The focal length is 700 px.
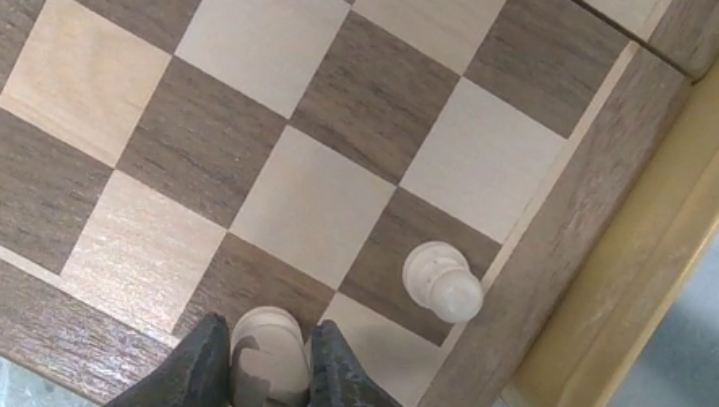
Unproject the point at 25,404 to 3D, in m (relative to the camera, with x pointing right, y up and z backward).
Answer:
(-0.096, -0.058, -0.190)

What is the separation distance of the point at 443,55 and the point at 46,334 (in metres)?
0.117

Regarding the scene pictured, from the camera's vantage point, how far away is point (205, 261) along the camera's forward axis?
6.61 inches

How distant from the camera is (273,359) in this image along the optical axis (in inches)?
5.32

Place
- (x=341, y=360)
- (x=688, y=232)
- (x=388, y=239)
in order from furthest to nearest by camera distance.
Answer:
1. (x=388, y=239)
2. (x=688, y=232)
3. (x=341, y=360)

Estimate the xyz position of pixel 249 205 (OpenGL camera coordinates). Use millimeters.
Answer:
(-27, -1, -168)

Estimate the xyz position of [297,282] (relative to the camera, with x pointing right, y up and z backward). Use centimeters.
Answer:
(-1.5, -2.0, -17.1)

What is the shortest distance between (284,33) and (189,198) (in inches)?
1.76

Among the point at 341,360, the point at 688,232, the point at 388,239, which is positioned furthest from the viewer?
the point at 388,239

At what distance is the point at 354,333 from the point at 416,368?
0.061 ft

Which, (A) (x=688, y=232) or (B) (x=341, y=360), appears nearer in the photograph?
(B) (x=341, y=360)

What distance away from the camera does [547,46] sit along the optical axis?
17.3 centimetres

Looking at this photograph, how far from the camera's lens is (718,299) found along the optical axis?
20.9 cm

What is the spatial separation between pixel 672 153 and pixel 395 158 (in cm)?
6.6

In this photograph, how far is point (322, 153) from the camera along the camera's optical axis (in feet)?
0.553

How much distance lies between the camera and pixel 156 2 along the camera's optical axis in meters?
0.159

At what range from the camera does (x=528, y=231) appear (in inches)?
6.98

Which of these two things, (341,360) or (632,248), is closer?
(341,360)

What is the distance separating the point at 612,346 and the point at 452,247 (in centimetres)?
4.2

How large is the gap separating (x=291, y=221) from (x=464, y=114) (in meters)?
0.049

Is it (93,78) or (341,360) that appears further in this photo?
(93,78)

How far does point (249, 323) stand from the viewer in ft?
0.509

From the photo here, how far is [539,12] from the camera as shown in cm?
17.1
